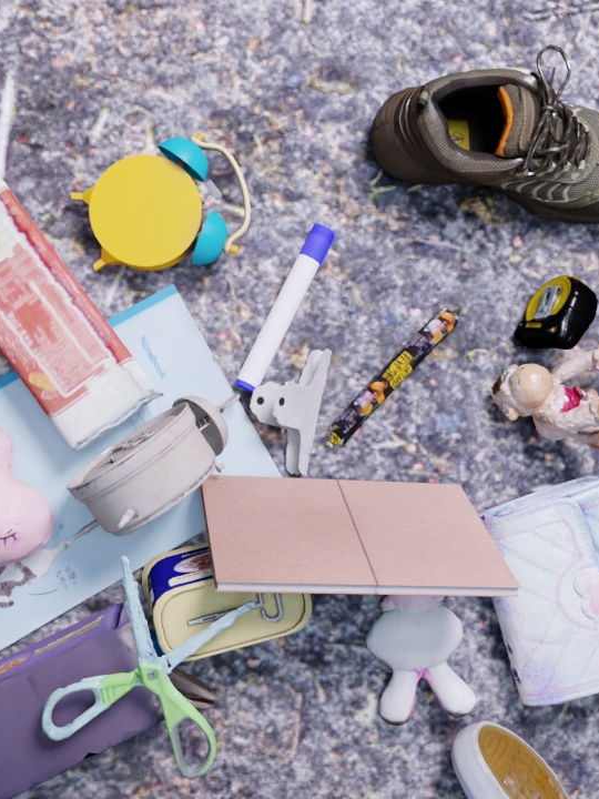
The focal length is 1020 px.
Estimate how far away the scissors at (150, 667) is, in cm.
68.5
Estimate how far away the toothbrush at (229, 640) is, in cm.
78.2
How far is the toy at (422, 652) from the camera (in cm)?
79.2
